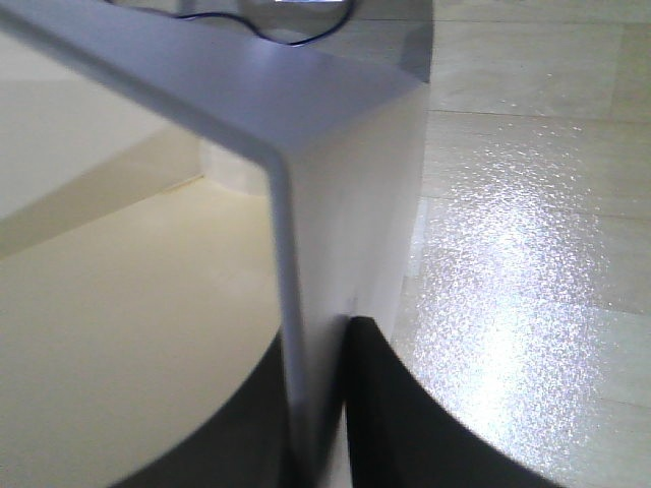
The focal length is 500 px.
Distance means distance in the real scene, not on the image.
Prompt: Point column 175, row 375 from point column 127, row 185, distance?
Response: 250 mm

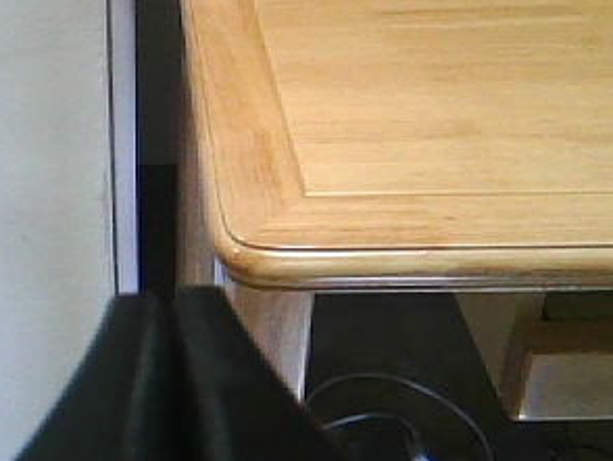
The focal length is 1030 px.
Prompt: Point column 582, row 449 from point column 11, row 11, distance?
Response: 996 mm

